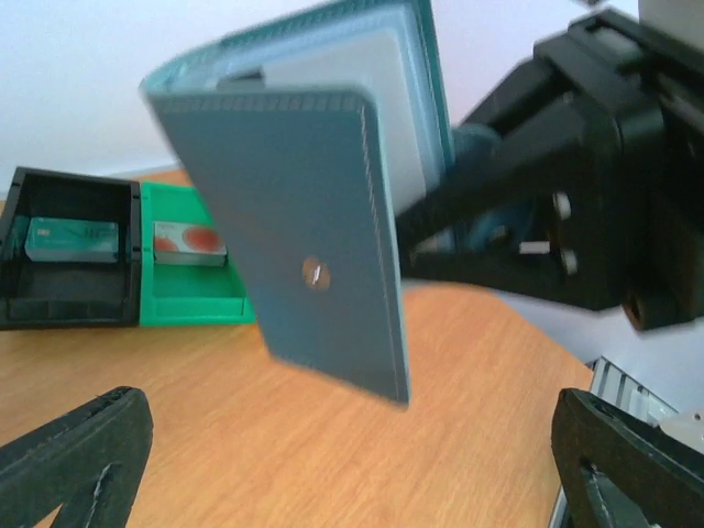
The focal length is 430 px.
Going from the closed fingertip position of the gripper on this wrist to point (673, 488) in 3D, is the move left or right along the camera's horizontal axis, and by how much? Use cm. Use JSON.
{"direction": "right", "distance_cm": 4.5}

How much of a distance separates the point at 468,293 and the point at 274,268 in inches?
25.60

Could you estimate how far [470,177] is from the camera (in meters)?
0.120

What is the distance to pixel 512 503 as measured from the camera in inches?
18.26

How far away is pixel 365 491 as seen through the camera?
0.415 meters

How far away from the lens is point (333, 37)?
0.107m

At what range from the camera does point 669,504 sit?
0.199ft

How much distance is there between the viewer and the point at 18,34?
0.453m

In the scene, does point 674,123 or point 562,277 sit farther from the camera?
point 562,277

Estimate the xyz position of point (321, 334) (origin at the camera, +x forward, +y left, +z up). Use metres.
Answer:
(0.141, 0.009, -0.024)

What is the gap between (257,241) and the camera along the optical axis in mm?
127

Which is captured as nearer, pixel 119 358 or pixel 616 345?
pixel 119 358

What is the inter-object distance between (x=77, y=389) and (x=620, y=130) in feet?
1.469

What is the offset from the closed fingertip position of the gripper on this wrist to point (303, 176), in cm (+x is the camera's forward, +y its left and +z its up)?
(0.6, 1.1, 5.4)

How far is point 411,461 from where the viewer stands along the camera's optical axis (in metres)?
0.458

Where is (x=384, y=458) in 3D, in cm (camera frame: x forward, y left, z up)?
(45.0, -3.8, -20.7)

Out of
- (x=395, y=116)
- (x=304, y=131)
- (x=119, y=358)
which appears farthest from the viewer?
(x=119, y=358)

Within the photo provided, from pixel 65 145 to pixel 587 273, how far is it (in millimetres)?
647

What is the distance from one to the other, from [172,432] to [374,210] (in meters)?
0.376

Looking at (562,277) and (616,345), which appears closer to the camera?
(562,277)

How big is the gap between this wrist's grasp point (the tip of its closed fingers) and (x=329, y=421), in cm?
38.8

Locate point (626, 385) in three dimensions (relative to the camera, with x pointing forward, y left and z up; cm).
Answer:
(70.7, -46.1, -20.7)

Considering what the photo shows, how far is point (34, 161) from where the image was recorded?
1.801ft

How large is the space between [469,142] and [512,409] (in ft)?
1.736

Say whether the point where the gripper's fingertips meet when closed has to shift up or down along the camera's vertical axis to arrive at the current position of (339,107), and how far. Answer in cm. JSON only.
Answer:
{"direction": "up", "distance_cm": 6.4}

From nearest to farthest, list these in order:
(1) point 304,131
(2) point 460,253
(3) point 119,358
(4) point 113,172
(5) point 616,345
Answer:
(1) point 304,131 < (2) point 460,253 < (3) point 119,358 < (4) point 113,172 < (5) point 616,345

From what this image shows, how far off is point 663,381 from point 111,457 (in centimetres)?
85.3
